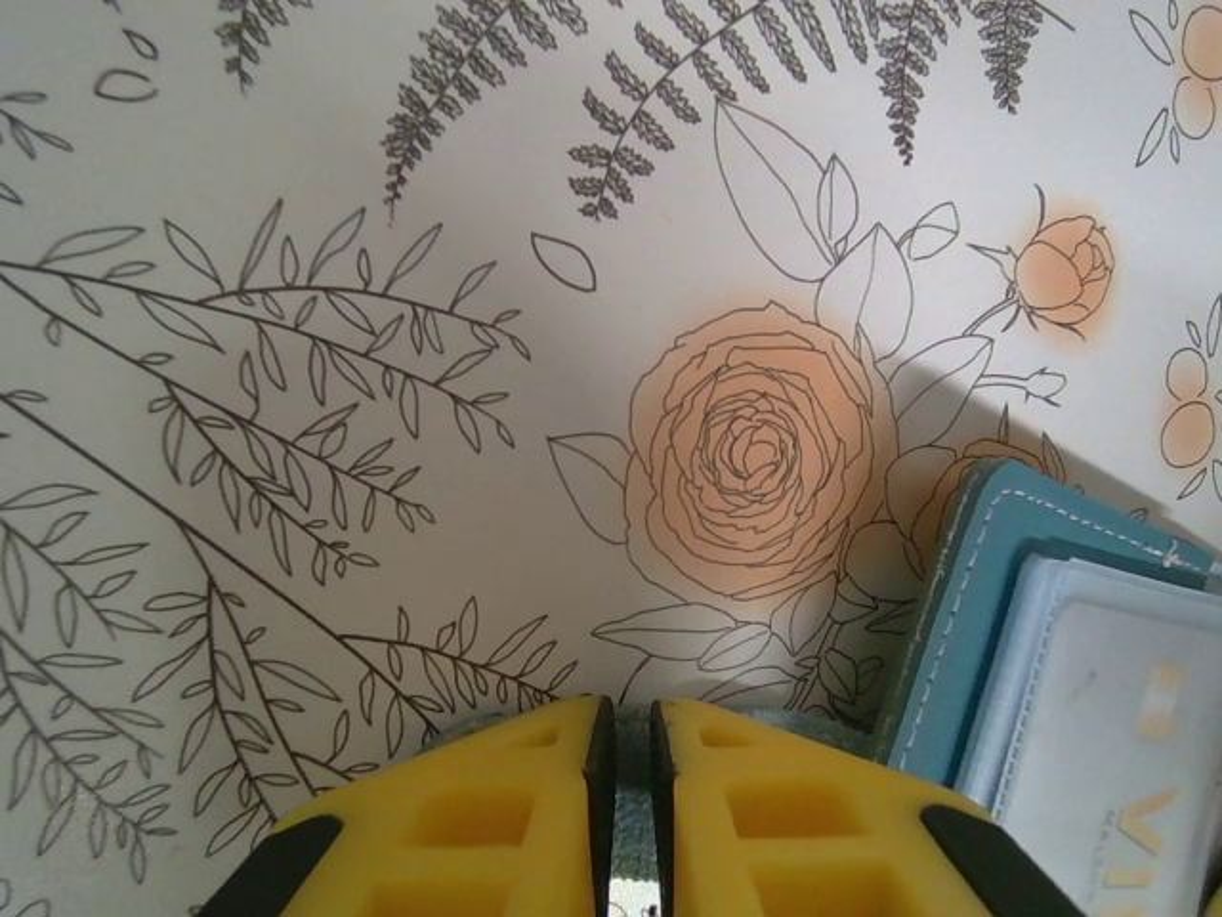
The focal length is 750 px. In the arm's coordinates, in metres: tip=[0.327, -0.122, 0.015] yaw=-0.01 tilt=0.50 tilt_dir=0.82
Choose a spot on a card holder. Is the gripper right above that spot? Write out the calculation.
Card holder: pixel (946, 631)
Spot straight below the gripper: (624, 723)
Gap right in the picture ≈ 0.036 m
Gap up in the picture ≈ 0.013 m
Picture right, in the arm's axes = (cos(yaw), sin(yaw)) = (cos(-0.01), sin(-0.01)) = (1.000, -0.010)
Picture up, in the arm's axes = (-sin(yaw), cos(yaw)) = (0.010, 1.000)
Move = gap right × picture right + gap up × picture up = 0.036 × (1.000, -0.010) + 0.013 × (0.010, 1.000) = (0.036, 0.013) m
Goal = tip + move = (0.327, -0.122) + (0.036, 0.013) = (0.363, -0.109) m
Length of the move = √(0.036² + 0.013²) = 0.038 m
Lined up (within 0.02 m)? 0.038 ≥ 0.02, so no
